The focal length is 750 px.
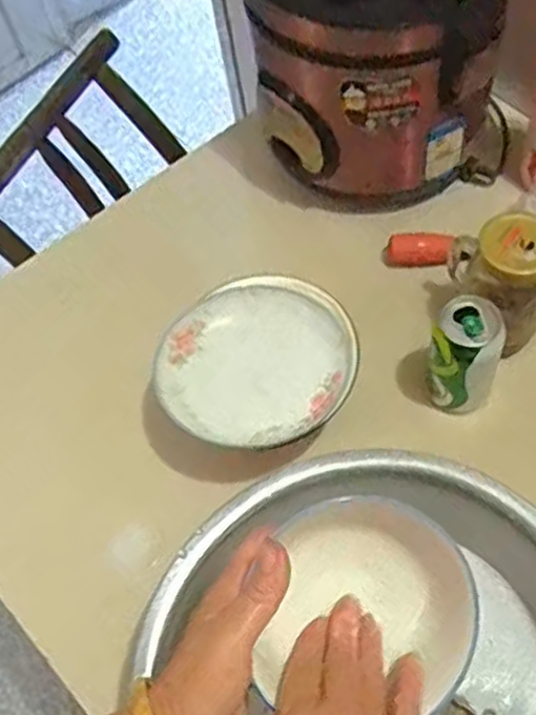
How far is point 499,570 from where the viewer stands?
0.600 m

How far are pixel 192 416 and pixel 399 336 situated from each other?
270 mm

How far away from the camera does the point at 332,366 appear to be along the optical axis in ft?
2.224

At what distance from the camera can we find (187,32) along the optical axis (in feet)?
7.210

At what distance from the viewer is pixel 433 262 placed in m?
0.824

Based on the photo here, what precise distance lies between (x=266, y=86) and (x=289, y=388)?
1.080 ft

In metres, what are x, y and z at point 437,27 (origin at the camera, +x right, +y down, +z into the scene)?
(0.155, -0.296, 0.696)

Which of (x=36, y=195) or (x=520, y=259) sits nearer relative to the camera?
(x=520, y=259)

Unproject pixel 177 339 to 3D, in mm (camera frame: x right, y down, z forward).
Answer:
(-83, -16, 718)

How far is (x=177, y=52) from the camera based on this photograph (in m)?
2.137

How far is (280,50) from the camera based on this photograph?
0.758 meters

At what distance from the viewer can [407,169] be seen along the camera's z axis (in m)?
0.831

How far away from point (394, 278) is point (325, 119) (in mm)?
182

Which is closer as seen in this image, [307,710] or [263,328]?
[307,710]

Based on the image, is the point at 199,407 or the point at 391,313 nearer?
the point at 199,407

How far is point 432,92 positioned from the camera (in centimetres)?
74.7

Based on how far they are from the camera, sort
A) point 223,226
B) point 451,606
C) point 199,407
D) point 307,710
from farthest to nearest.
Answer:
point 223,226 > point 199,407 > point 451,606 > point 307,710

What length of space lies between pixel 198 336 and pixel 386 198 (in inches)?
11.92

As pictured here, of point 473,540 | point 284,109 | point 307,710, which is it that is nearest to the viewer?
point 307,710

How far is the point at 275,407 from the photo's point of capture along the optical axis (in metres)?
0.678

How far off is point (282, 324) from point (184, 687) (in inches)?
16.62

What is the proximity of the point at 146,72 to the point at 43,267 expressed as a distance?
1.388 meters

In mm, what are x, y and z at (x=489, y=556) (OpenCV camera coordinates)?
(187, 168, 604)
